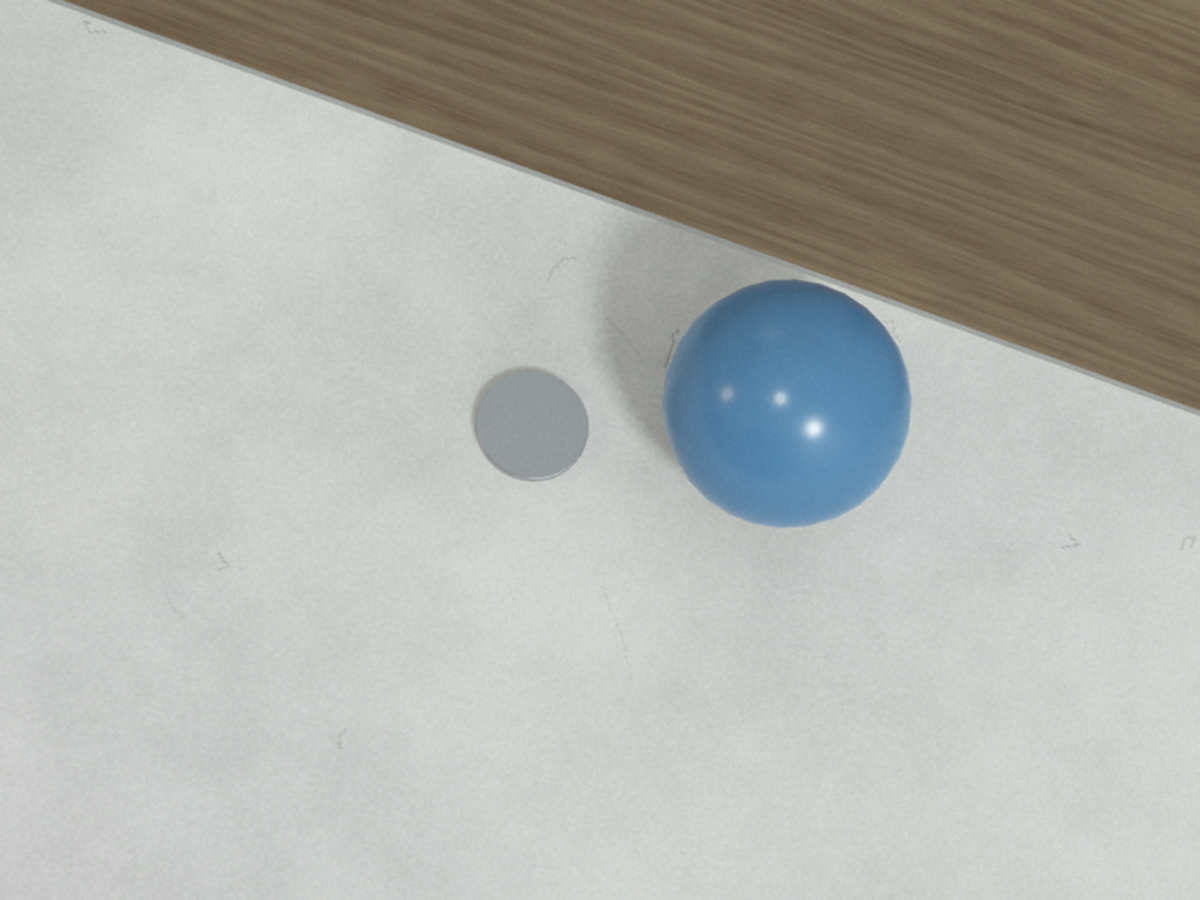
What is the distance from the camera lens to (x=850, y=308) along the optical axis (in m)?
0.52

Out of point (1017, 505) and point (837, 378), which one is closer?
point (837, 378)

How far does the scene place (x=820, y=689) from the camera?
538mm

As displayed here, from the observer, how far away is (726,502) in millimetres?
524

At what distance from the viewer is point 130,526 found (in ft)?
1.74

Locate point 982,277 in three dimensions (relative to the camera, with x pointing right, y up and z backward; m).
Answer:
(0.180, 0.081, -1.449)

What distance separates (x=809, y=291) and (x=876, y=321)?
1.3 centimetres

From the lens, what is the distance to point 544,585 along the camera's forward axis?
1.764ft

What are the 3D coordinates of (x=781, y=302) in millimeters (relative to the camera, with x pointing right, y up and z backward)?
(31, 25, -518)

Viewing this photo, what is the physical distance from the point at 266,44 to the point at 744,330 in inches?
37.56

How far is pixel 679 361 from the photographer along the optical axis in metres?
0.52

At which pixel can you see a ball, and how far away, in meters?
(787, 403), 0.510 meters

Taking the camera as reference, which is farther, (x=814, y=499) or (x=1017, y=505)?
(x=1017, y=505)

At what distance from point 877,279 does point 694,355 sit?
3.054ft

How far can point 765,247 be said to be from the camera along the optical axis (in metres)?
1.44

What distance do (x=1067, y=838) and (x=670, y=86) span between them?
0.95 m

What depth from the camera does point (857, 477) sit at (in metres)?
0.52
